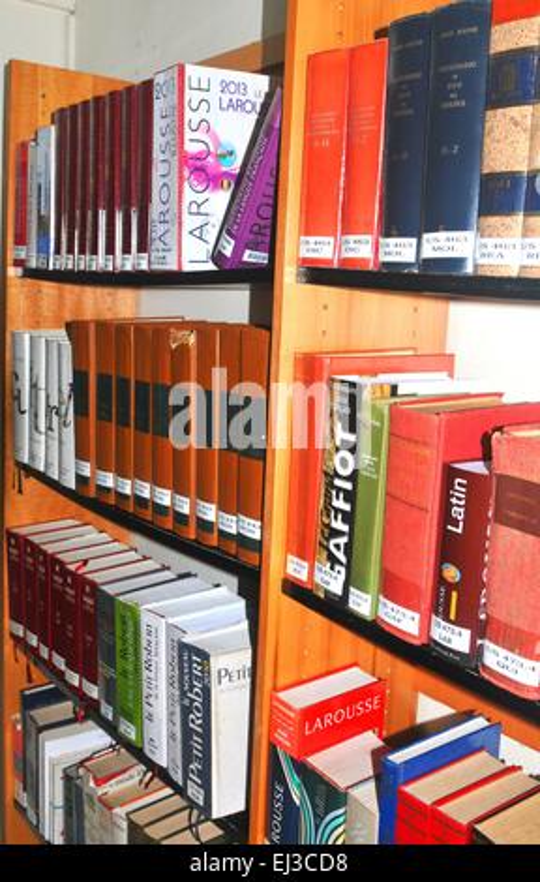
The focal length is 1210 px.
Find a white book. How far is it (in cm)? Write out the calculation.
Position in the image: (216, 719)
Edge pixels: (214, 817), (218, 631)
Apparent span = sqrt((218 - 214)^2 + (817 - 631)^2) = 186 px
Actual span: about 23.3 cm
Depth = focal length * actual span / apparent span = 1210 * 23.3 / 186 = 151.6 cm
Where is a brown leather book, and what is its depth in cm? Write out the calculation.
Position in the image: (255, 445)
Edge pixels: (250, 562), (257, 329)
Apparent span = sqrt((257 - 250)^2 + (562 - 329)^2) = 233 px
Actual span: about 27.7 cm
Depth = focal length * actual span / apparent span = 1210 * 27.7 / 233 = 143.8 cm
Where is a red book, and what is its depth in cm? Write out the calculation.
Position in the image: (315, 432)
Edge pixels: (287, 577), (366, 351)
Apparent span = sqrt((366 - 287)^2 + (577 - 351)^2) = 239 px
Actual span: about 27.0 cm
Depth = focal length * actual span / apparent span = 1210 * 27.0 / 239 = 136.7 cm
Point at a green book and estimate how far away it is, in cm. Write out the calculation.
Position in the image: (135, 650)
Edge pixels: (120, 734), (156, 586)
Apparent span = sqrt((156 - 120)^2 + (734 - 586)^2) = 152 px
Actual span: about 20.9 cm
Depth = focal length * actual span / apparent span = 1210 * 20.9 / 152 = 166.4 cm
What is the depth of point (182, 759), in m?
1.575
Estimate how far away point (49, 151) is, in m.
1.836
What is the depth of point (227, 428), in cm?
148.6
